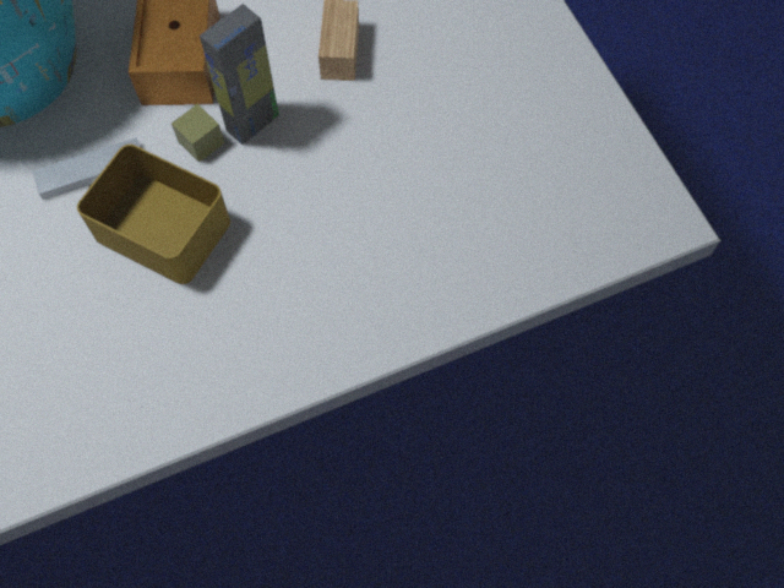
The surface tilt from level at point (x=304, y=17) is 0°.
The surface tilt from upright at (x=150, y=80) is 0°.
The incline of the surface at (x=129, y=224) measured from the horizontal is 0°.
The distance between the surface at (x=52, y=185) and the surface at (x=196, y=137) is 5 inches.
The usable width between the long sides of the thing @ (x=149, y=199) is 3 inches.
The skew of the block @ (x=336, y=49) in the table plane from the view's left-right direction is 87°.
